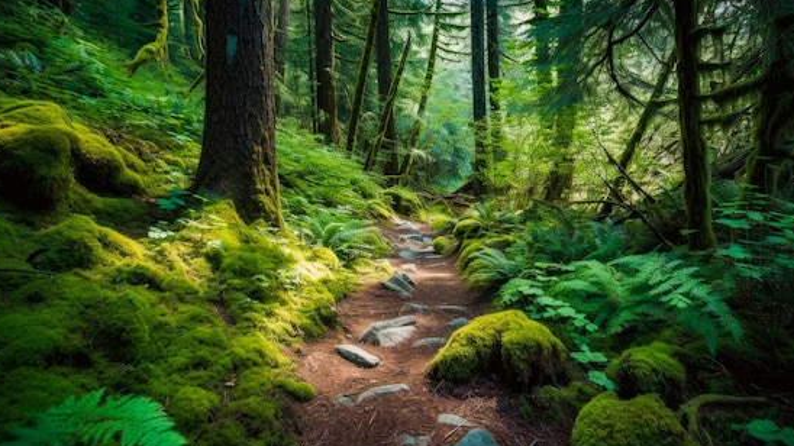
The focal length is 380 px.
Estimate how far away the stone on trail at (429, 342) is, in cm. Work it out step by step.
Opposite edges: (412, 342), (446, 341)
Physical size ≈ 35.4 cm
Size in the image = √((446 − 412)² + (342 − 341)²) = 34 px
Depth = focal length × physical size ÷ size in the image = 380 × 35.4 ÷ 34 = 395.6 cm
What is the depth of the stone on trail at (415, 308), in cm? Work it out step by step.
Opposite edges: (402, 307), (428, 307)
Physical size ≈ 35.0 cm
Size in the image = 428 − 402 = 26 px
Depth = focal length × physical size ÷ size in the image = 380 × 35.0 ÷ 26 = 511.5 cm
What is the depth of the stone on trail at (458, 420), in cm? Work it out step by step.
Opposite edges: (437, 417), (474, 424)
Physical size ≈ 27.5 cm
Size in the image = √((474 − 437)² + (424 − 417)²) = 38 px
Depth = focal length × physical size ÷ size in the image = 380 × 27.5 ÷ 38 = 275.0 cm
